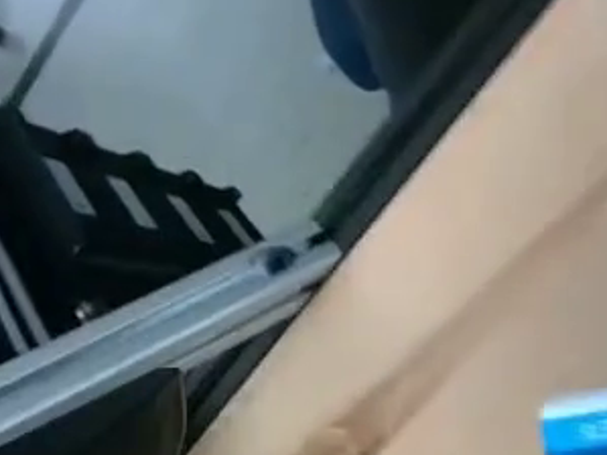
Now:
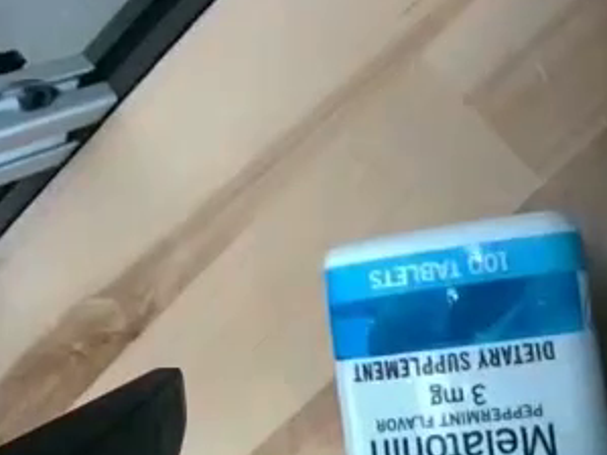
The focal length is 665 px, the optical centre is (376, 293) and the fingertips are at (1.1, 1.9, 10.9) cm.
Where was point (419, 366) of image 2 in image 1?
out of view
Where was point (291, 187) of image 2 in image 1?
[497, 330]
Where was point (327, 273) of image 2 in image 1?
[543, 423]
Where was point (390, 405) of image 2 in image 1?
out of view
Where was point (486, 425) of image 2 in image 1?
out of view
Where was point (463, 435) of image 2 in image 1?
out of view
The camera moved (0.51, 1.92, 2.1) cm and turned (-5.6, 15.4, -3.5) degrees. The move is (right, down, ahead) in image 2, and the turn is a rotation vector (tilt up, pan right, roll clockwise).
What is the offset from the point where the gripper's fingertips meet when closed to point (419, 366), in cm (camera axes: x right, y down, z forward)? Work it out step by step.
In image 1: out of view, so can't triangulate
Depth by eye: about 11.8 cm
Right of the camera = (x - centre x) * depth / focal length = (419 - 376) * 11.8 / 665 = 0.8 cm
Down from the camera = (y - centre y) * depth / focal length = (366 - 293) * 11.8 / 665 = 1.3 cm
Offset = (right, down, depth) - fingertips = (0.8, 1.3, 11.8) - (1.1, 1.9, 10.9) = (-0.3, -0.6, 0.9) cm
Would the fingertips close on that exact spot? maybe
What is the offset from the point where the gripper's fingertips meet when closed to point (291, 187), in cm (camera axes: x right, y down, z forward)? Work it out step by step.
In image 1: (497, 330)
Lens distortion: small
Corrected for the turn = (497, 330) rotated by (5.6, -15.4, 3.5) degrees = (316, 266)
Shift in y = 266 - 187 = 79 px
Pixels from centre = 266 - 293 = -27 px
Depth = (focal length * move down - pixels from centre * move ahead) / shift = (665 * 1.92 - (-27) * 2.1) / 79 = (1276.8 - (-56.7)) / 79 = 1333.5 / 79 = 16.9 cm
Right of the camera = (x - centre x) * depth / focal length = (291 - 376) * 16.9 / 665 = -2.2 cm
Down from the camera = (y - centre y) * depth / focal length = (187 - 293) * 16.9 / 665 = -2.7 cm
Offset = (right, down, depth) - fingertips = (-2.2, -2.7, 16.9) - (1.1, 1.9, 10.9) = (-3.3, -4.6, 6.0) cm
Would the fingertips close on that exact spot? no
